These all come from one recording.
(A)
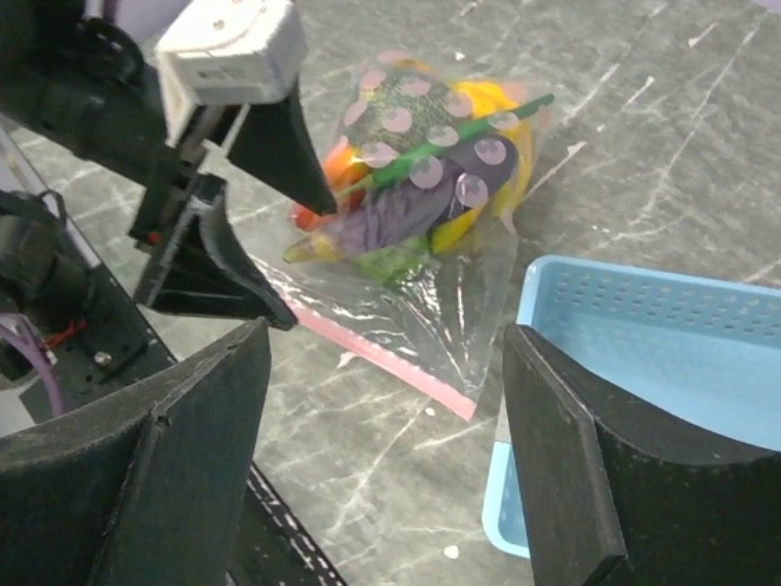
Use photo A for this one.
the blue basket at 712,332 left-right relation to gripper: Right
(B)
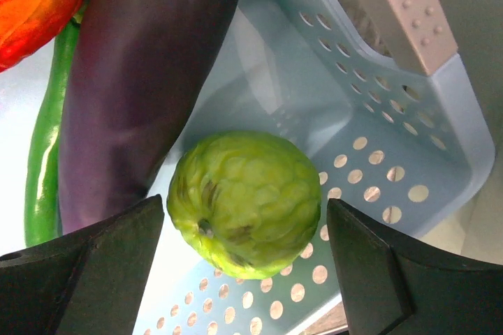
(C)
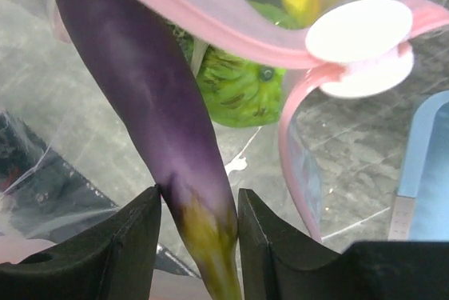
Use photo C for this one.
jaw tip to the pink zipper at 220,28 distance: 7.3 cm
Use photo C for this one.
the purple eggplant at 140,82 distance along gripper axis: 2.4 cm
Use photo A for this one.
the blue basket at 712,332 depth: 48.5 cm
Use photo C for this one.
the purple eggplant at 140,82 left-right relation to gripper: Left
